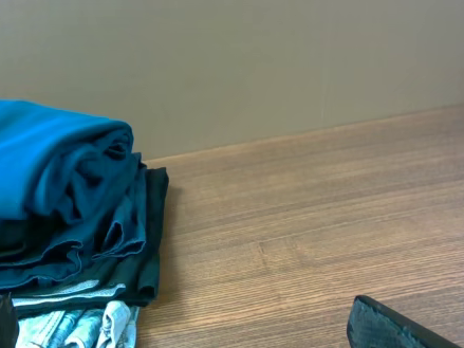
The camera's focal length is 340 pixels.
Would lining up on the blue fabric at column 29, row 158 mean heading right? True or false? Answer: false
How far ahead of the fingertips, in the direction they point, is the blue fabric at column 29, row 158 (cm)? Round it. Answer: The remaining forward travel before the fingers are even with the blue fabric at column 29, row 158 is 21 cm.
